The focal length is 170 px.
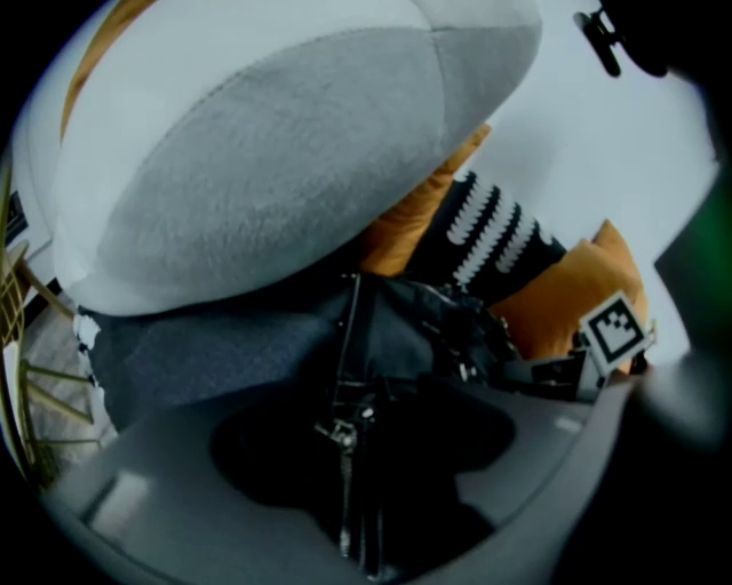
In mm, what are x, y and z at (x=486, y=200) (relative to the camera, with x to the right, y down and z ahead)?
(257, -200, 303)

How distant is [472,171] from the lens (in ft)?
1.007

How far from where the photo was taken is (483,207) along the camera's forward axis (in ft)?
1.012

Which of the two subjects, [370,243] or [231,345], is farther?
[370,243]

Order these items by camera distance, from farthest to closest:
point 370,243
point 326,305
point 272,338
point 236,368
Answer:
point 370,243 > point 326,305 > point 272,338 > point 236,368

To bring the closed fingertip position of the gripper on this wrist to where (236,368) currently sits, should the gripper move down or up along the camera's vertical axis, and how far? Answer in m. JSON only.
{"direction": "down", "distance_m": 0.028}

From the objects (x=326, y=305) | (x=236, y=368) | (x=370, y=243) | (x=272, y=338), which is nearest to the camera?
(x=236, y=368)

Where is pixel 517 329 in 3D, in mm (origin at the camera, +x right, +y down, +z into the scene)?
(270, 67, 250)

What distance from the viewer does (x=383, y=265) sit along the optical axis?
0.304 meters

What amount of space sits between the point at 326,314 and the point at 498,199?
0.421 m

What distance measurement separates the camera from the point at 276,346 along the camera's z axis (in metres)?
0.183

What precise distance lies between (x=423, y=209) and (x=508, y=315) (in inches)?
9.95

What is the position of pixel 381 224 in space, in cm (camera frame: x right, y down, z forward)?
(2.3, -11.3, 27.4)

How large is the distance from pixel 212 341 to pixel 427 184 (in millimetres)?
362

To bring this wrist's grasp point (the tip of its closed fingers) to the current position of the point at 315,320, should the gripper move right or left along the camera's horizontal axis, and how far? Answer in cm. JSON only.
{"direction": "left", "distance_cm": 7.7}

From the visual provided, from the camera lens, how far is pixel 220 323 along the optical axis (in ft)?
0.546

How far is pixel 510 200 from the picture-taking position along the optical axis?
299mm

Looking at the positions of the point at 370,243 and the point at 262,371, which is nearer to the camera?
the point at 262,371

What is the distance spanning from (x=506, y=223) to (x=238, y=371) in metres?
0.524

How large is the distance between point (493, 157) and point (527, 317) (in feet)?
1.161

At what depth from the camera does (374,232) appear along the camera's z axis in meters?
0.281

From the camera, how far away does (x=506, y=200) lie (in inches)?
11.69

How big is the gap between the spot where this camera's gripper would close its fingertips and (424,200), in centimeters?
26.9

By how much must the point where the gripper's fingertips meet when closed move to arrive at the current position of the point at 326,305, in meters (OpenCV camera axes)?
(-0.066, -0.035, 0.132)

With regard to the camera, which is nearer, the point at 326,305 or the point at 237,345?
the point at 237,345

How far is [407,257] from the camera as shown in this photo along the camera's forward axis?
0.321m

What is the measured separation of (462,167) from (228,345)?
0.520 m
